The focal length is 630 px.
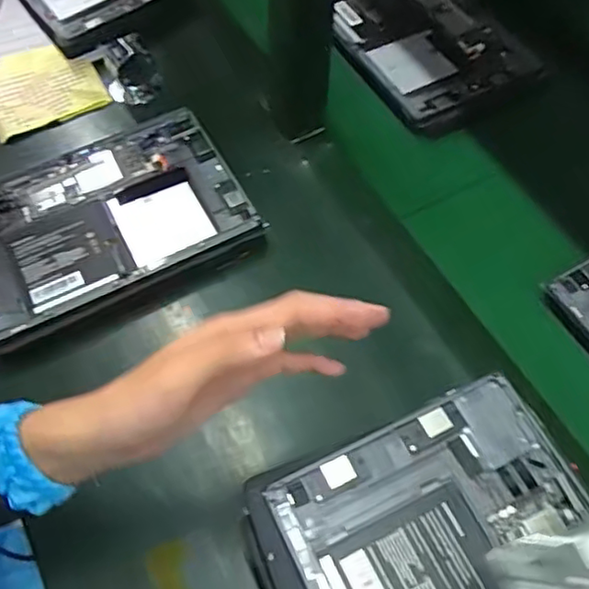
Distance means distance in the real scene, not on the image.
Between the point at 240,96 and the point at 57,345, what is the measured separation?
343 millimetres

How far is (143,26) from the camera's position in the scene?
0.750 metres

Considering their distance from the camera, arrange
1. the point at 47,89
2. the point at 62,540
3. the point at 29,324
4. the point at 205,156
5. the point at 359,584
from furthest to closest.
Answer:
the point at 47,89, the point at 205,156, the point at 29,324, the point at 62,540, the point at 359,584

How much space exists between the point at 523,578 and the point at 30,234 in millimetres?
492

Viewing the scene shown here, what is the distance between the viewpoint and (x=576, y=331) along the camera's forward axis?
519 millimetres

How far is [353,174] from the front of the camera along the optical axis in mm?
629

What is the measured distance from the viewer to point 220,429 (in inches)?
19.20

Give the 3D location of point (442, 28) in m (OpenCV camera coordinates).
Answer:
(0.169, -0.305, 0.725)

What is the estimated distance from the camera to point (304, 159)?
638 millimetres

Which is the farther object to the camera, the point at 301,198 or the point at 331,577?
the point at 301,198

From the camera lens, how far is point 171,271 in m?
0.553

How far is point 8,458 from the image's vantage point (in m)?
0.354

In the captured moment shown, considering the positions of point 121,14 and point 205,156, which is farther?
point 121,14

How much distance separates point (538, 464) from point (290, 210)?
0.303 metres

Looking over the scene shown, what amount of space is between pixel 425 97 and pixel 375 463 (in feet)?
1.416

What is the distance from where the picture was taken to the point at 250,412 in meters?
0.496

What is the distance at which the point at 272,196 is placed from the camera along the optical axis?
595mm

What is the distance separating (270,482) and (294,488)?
0.048 feet

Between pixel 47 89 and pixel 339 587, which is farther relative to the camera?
pixel 47 89

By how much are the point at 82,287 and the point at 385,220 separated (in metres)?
0.288

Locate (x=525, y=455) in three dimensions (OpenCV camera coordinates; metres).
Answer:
(0.138, 0.096, 0.376)

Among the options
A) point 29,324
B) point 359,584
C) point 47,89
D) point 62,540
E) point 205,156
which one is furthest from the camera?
point 47,89

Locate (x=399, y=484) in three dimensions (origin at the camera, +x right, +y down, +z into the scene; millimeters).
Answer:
(62, 112, 370)
